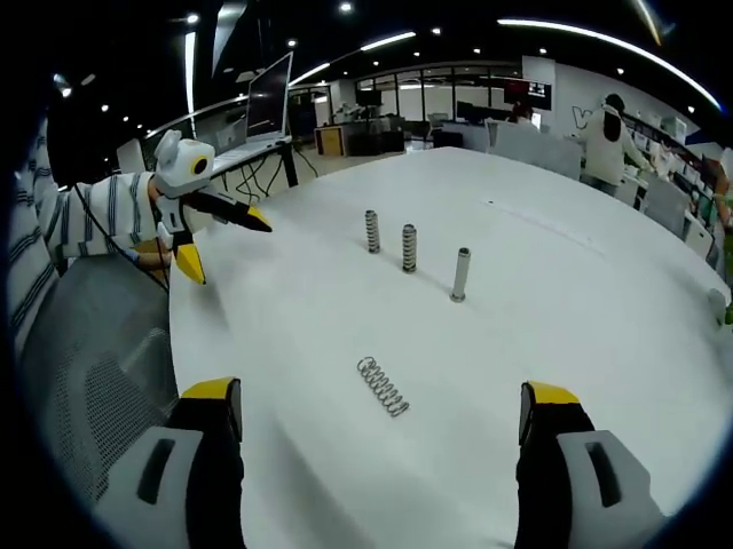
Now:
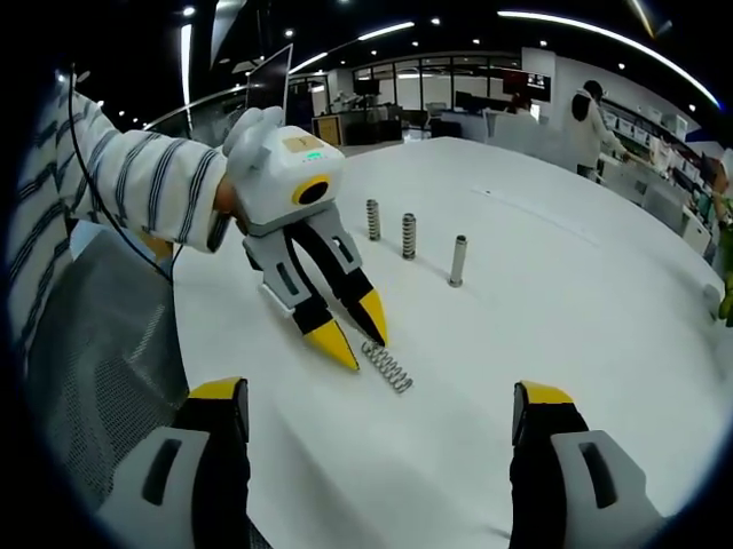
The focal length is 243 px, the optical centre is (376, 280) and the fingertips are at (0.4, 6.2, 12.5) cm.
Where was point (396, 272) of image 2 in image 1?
[396, 286]
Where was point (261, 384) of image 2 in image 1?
[256, 392]
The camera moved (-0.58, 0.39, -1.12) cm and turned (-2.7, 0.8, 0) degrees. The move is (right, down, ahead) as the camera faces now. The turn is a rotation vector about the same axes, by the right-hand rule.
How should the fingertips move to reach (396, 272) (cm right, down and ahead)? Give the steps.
Same point in image 1: (396, 286)
Lens distortion: small
Without the rotation = (396, 286) rotated by (2.7, -0.8, 0) degrees = (393, 275)
Disparity in x = 393 − 396 = -3 px, too small to triangulate
Depth ≈ 28.1 cm
Right of the camera ≈ 2.4 cm
Down from the camera ≈ -0.8 cm
From the fingertips = (right, down, depth) − fingertips = (2.4, -0.8, 28.1) − (0.4, 6.2, 12.5) = (2.0, -7.0, 15.6) cm
Between the fingers? no
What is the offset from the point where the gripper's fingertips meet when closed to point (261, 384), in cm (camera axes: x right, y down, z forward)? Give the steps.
Same point in image 1: (256, 392)
Lens distortion: too large to triangulate
Depth ≈ 18.4 cm
Right of the camera ≈ -10.1 cm
Down from the camera ≈ 9.3 cm
From the fingertips = (right, down, depth) − fingertips = (-10.1, 9.3, 18.4) − (0.4, 6.2, 12.5) = (-10.5, 3.1, 5.9) cm
Between the fingers? no
